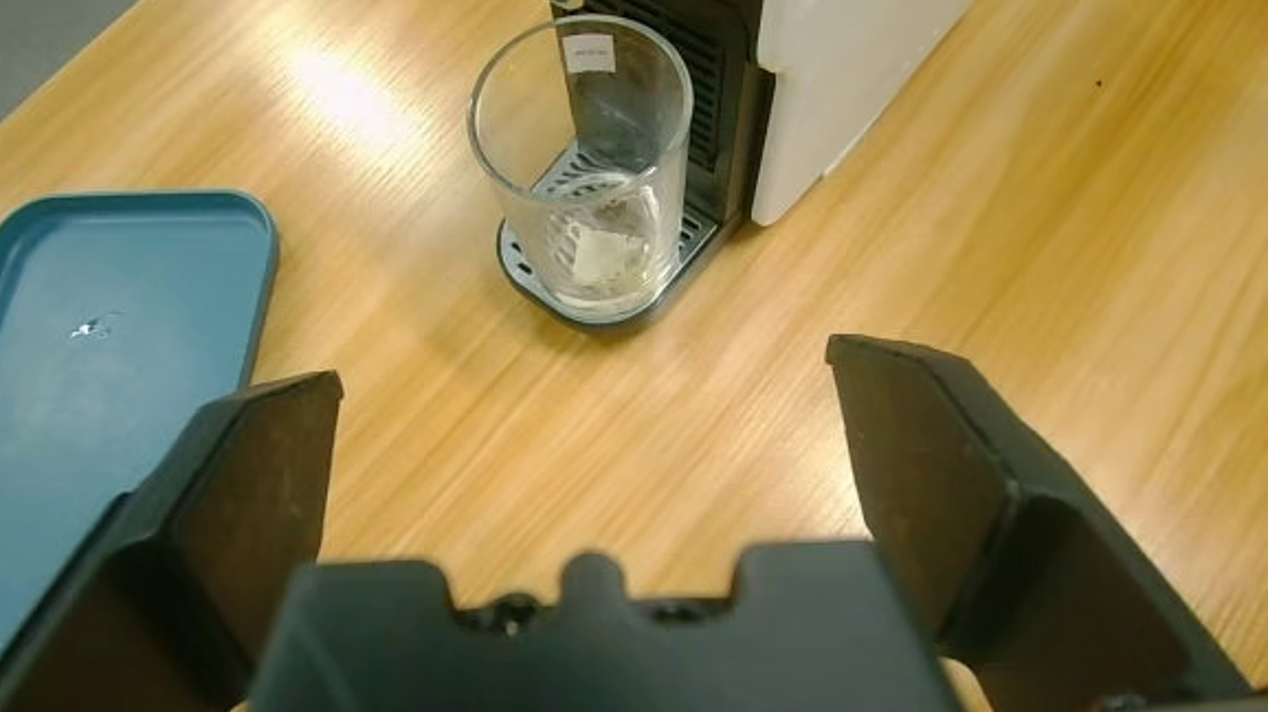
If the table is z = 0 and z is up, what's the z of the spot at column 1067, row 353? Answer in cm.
Its height is 0.0 cm.
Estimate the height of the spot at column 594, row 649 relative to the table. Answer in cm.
Its height is 21.9 cm.
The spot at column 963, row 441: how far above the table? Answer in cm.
It's 18.8 cm up.
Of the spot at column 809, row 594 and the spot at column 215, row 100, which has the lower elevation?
It's the spot at column 215, row 100.
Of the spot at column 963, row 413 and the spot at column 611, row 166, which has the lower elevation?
It's the spot at column 611, row 166.
